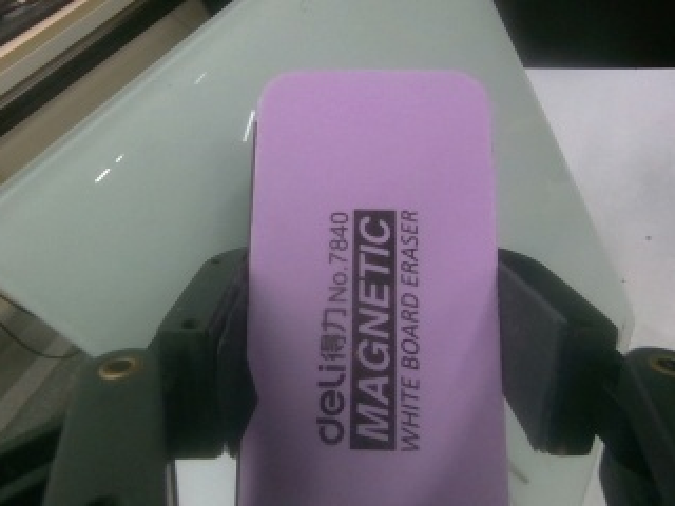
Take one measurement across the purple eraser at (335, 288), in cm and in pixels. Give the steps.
Real span ~ 4.2 cm
Opposite edges: (249, 288), (494, 288)
Span in pixels = 494 - 249 = 245 px
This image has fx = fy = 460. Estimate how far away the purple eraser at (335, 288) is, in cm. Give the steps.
Depth = focal length * real span / span in pixels = 460 * 4.2 / 245 = 7.9 cm
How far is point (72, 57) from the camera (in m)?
1.202
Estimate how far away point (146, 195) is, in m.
0.111
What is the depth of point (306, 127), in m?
0.081
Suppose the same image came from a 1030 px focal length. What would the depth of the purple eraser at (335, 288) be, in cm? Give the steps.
Depth = focal length * real span / span in pixels = 1030 * 4.2 / 245 = 17.7 cm
